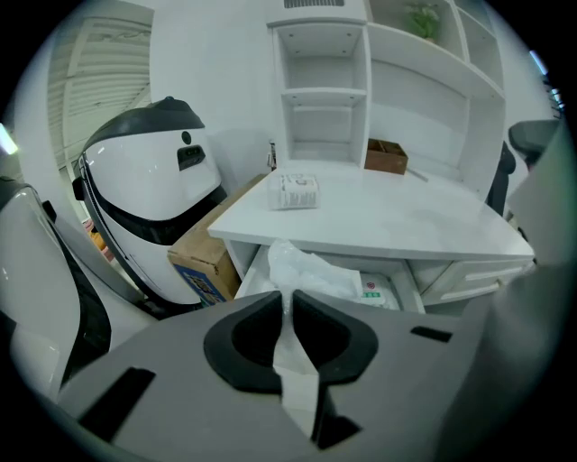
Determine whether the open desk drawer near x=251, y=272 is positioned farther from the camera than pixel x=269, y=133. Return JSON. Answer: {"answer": false}
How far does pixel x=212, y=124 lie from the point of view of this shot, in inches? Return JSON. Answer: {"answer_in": 22.9}
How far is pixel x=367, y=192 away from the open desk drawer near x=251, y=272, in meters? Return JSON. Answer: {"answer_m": 0.291}
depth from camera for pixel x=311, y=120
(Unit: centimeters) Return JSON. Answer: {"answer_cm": 50.8}
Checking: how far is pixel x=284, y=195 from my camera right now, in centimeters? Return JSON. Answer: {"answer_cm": 18.7}
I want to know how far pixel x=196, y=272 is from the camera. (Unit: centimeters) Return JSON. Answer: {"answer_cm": 24.6}
